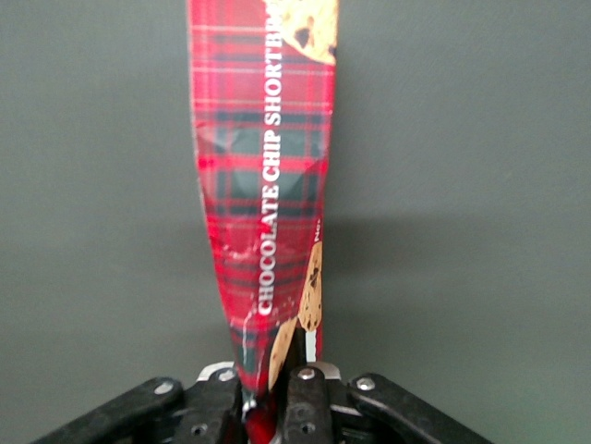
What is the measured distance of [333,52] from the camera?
8.5 cm

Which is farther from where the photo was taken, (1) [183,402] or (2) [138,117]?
(2) [138,117]

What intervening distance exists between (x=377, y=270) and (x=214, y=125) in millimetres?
143

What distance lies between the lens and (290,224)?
0.304 feet

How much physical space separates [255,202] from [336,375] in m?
0.075

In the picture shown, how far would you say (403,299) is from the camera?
0.207m

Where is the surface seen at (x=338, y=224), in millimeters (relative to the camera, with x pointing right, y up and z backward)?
(22, 1, -195)

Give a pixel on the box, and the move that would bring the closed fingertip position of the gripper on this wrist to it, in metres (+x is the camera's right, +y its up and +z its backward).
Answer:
[269,185], offset (0.005, 0.062, 0.076)

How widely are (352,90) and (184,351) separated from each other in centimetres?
17.8

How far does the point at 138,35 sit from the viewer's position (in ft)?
0.564

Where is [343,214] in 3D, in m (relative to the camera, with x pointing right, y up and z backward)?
(0.025, 0.007, -0.194)

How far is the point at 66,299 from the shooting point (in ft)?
0.696

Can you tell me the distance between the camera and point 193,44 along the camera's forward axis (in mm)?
82

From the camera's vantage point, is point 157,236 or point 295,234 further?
point 157,236

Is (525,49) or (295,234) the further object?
(525,49)

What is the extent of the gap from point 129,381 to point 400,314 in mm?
174

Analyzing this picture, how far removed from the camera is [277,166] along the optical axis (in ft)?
0.285

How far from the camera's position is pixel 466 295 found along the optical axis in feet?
0.673
